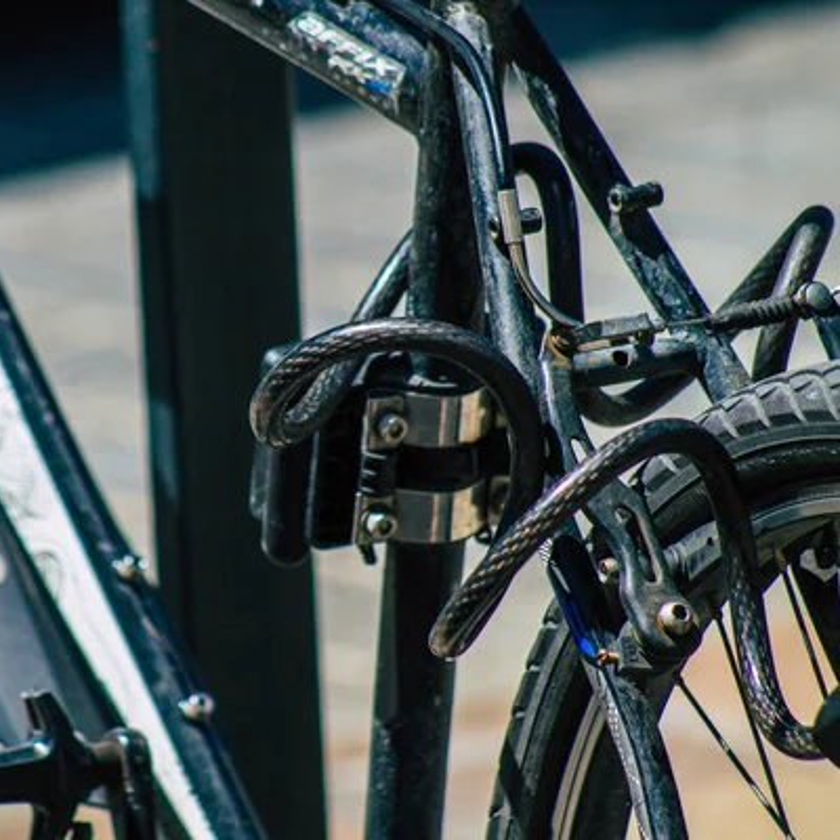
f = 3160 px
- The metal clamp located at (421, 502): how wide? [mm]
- It's about 54 mm across.
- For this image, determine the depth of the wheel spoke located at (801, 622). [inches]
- It's about 47.7 in away.
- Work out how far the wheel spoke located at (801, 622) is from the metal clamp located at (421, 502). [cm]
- Approximately 17.1 cm.
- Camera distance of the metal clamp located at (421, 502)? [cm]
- I'd estimate 130.0 cm.
